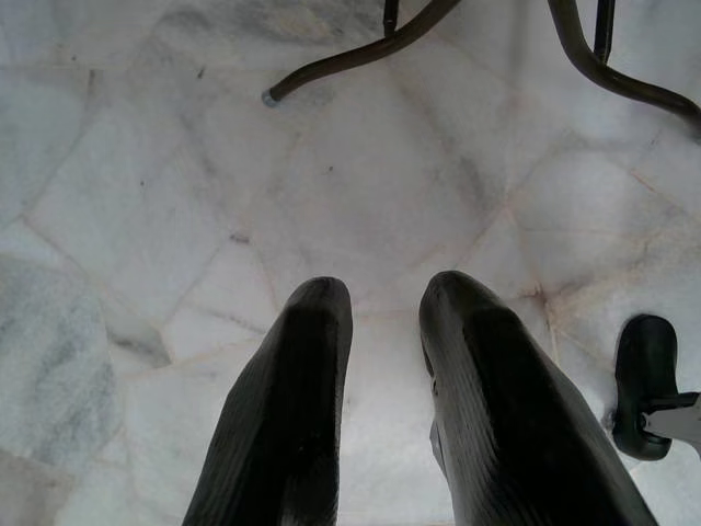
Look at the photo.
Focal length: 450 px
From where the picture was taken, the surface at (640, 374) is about 0.603 meters away.
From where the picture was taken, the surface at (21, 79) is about 0.841 meters away.
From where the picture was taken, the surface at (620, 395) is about 0.626 meters away.
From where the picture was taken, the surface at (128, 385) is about 0.751 meters away.
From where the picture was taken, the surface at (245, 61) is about 0.736 meters away.
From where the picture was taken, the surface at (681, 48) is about 0.648 meters away.
